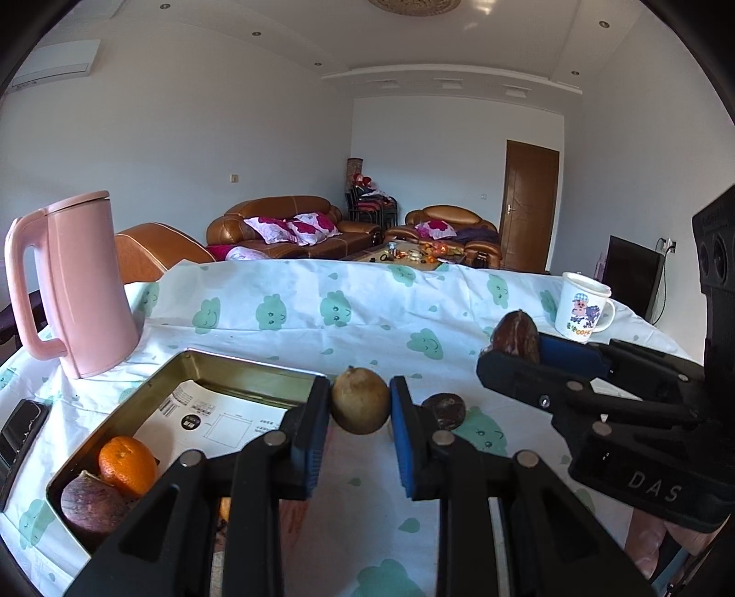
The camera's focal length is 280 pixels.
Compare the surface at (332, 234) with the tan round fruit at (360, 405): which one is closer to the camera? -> tan round fruit at (360, 405)
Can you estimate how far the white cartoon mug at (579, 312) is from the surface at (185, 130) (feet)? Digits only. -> 9.5
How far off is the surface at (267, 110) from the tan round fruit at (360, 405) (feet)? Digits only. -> 11.6
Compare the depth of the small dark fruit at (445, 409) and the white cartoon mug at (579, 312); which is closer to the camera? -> small dark fruit
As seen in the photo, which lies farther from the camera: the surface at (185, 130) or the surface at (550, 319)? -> surface at (185, 130)
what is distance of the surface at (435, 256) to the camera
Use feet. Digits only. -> 7.0
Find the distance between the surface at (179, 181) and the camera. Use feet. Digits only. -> 6.3
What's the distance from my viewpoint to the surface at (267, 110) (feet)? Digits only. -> 8.2
